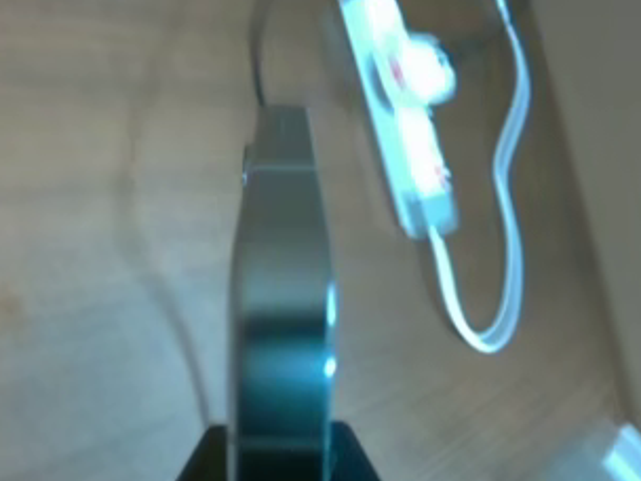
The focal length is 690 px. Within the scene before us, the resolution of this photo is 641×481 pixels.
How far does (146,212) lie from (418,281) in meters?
0.264

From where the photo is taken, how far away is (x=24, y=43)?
33.0cm

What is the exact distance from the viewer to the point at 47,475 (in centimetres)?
30.1

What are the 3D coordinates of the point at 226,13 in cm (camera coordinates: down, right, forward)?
(-15.1, -6.3, 44.6)

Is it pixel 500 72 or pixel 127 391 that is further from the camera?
pixel 500 72

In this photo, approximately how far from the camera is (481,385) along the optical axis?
1.989 feet

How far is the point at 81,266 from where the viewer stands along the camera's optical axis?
1.093 ft

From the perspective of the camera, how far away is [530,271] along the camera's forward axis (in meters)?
0.726

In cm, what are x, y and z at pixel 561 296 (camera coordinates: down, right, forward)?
(6.1, 26.6, 77.6)

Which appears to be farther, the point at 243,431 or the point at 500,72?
the point at 500,72

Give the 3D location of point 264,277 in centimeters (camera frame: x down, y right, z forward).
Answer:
(0.4, -0.5, 6.6)

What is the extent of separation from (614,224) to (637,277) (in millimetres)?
70

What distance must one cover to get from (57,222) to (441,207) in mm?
327

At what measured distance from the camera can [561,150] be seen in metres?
0.863

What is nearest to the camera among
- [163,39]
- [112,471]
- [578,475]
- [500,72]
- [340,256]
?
[578,475]

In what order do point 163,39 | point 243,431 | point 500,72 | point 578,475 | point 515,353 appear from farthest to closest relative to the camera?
1. point 500,72
2. point 515,353
3. point 163,39
4. point 578,475
5. point 243,431

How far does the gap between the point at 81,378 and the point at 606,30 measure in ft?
2.486

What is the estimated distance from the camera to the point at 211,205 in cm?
40.5

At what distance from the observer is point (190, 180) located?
39.7cm

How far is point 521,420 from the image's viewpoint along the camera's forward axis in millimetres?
651

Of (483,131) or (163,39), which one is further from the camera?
(483,131)

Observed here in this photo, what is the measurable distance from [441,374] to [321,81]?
25.1cm

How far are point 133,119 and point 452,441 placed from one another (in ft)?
1.172
